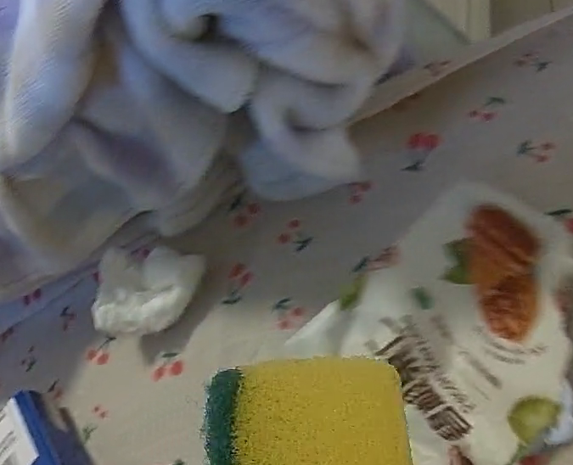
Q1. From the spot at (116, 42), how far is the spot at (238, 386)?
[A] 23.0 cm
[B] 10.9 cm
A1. [B]

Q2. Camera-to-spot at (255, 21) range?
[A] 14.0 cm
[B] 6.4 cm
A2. [A]

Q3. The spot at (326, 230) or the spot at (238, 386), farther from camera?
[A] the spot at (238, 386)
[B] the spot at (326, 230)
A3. [B]

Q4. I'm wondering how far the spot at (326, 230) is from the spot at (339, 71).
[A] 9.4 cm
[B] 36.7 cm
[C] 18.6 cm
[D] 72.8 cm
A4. [A]

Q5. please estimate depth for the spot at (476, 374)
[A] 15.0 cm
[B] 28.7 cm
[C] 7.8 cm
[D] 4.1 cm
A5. [A]

